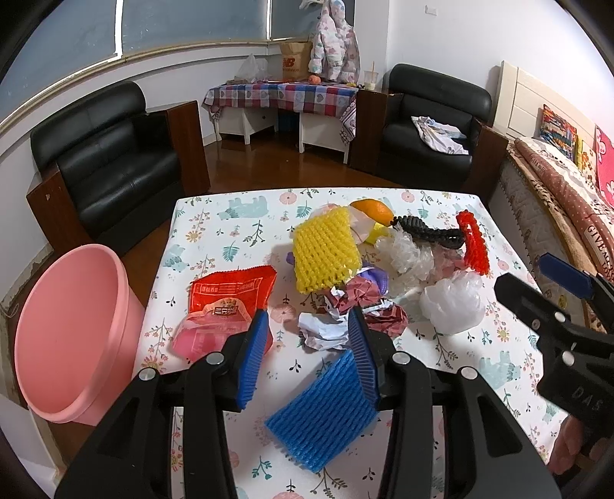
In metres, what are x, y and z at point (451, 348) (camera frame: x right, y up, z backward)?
(0.136, -0.090, -0.180)

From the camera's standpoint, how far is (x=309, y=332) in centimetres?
18.5

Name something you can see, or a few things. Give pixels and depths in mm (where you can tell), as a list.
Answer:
- pink bucket (69,330)
- worktop (215,234): 275 mm
- blue foam net (326,414)

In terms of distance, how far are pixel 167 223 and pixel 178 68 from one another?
127.0cm

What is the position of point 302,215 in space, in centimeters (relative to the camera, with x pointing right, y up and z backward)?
(-0.7, 4.8, -30.4)

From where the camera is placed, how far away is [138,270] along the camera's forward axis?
2.701ft

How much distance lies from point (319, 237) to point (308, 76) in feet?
5.853

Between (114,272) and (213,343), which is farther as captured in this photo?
(114,272)

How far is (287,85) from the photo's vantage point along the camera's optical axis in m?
1.269

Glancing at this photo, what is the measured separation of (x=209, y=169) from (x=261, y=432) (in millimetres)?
1629

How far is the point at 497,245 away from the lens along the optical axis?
0.280 meters

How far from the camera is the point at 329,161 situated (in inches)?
60.73

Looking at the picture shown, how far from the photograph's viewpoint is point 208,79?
1.453 metres

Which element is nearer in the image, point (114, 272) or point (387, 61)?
point (114, 272)

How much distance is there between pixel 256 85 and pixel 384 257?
5.645ft

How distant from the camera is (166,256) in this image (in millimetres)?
237

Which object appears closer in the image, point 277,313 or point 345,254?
point 345,254

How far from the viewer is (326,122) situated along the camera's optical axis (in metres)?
1.385
